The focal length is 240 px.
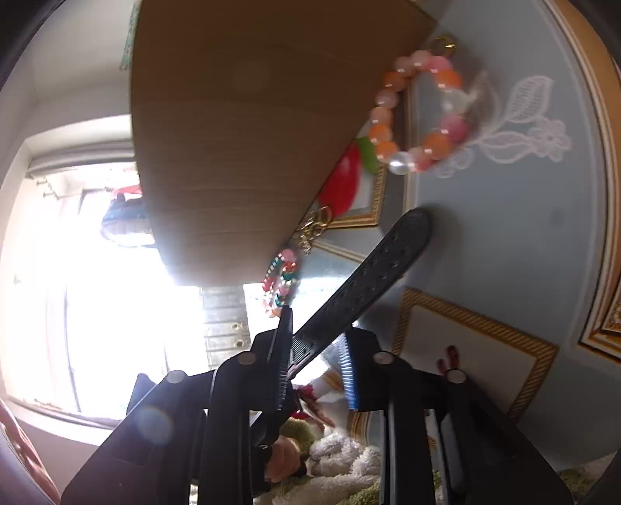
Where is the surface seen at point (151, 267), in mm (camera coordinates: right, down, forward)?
(-1751, 120, 2072)

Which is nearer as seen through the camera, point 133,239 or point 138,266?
point 133,239

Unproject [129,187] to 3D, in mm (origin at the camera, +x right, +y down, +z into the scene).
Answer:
(-1852, -675, 1739)

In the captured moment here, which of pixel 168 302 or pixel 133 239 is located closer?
pixel 133 239

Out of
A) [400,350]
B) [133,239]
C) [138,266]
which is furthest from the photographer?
[138,266]

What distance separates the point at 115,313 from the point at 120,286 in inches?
11.76

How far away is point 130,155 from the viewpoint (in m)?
1.30

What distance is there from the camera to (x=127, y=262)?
6.375 ft

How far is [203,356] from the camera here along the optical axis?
2.11 m

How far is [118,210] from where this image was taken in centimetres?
159.8

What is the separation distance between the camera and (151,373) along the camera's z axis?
5.802ft

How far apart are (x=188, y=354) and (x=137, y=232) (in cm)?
129.8

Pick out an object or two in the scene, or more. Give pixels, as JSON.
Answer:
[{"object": "strap", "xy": [360, 287]}]

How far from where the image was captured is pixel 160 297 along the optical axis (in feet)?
6.73

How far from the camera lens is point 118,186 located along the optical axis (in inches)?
69.19

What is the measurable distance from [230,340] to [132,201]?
5.642 ft

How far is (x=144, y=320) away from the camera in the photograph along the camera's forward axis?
1.90m

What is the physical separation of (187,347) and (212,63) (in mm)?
2583
